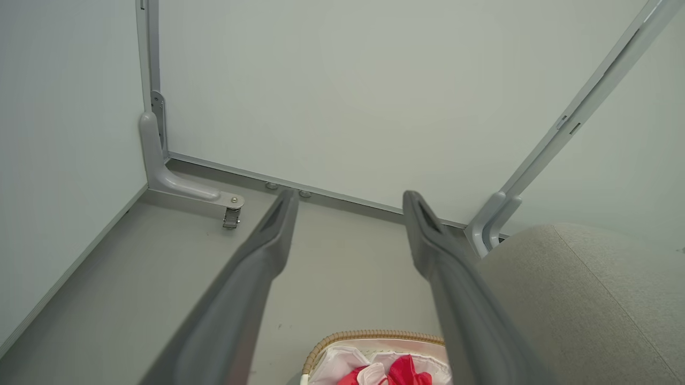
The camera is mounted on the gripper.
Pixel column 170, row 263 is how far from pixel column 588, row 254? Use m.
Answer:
0.802 metres
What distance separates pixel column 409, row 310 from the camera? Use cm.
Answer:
62.8 centimetres
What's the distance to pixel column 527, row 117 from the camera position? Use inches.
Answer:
26.3 inches
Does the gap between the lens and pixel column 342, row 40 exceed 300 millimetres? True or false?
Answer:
true
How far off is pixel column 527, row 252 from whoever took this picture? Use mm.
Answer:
537 millimetres
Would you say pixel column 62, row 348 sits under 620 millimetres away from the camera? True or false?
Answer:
true
